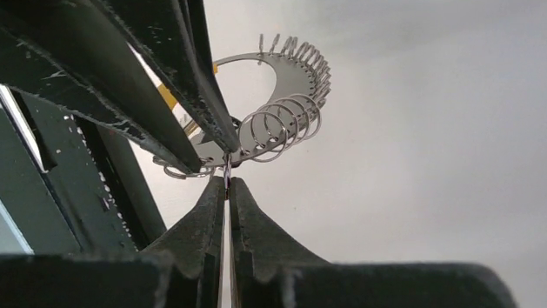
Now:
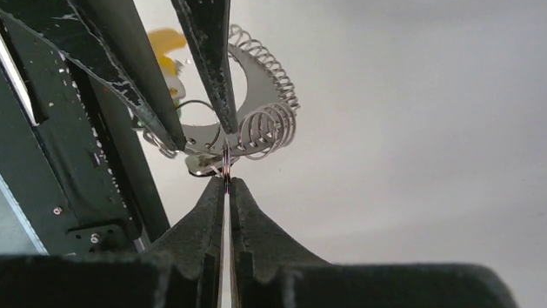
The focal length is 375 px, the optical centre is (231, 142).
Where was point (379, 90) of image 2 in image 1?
[396, 118]
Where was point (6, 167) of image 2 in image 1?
[19, 215]
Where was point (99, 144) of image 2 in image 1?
[107, 189]
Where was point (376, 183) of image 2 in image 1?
[404, 218]
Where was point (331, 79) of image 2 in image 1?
[342, 110]
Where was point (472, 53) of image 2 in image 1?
[497, 72]
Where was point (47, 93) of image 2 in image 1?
[54, 140]
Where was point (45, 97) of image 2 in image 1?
[52, 144]
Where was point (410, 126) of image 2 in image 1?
[436, 155]
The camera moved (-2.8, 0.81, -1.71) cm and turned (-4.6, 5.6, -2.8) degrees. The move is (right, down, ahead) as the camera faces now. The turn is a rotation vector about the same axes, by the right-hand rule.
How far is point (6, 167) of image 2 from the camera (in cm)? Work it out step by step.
Same point in image 1: (19, 215)
Lens distortion: small
Corrected for the turn = (19, 215) rotated by (4.6, -5.6, 2.8) degrees = (-32, 176)
Shift in x = -32 − 6 = -38 px
Pixels from centre = -32 − 231 = -263 px
Depth = (focal length × move right − pixels from centre × move ahead) / shift = (375 × (-2.8) − (-263) × (-1.71)) / (-38) = (-1050 − 449.73) / (-38) = -1499.73 / (-38) = 39.5 cm
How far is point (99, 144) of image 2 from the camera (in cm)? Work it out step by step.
Same point in image 1: (107, 189)
Lens distortion: small
Corrected for the turn = (107, 189) rotated by (4.6, -5.6, 2.8) degrees = (64, 153)
Shift in x = 64 − 99 = -35 px
Pixels from centre = 64 − 231 = -167 px
Depth = (focal length × move right − pixels from centre × move ahead) / shift = (375 × (-2.8) − (-167) × (-1.71)) / (-35) = (-1050 − 285.57) / (-35) = -1335.57 / (-35) = 38.2 cm
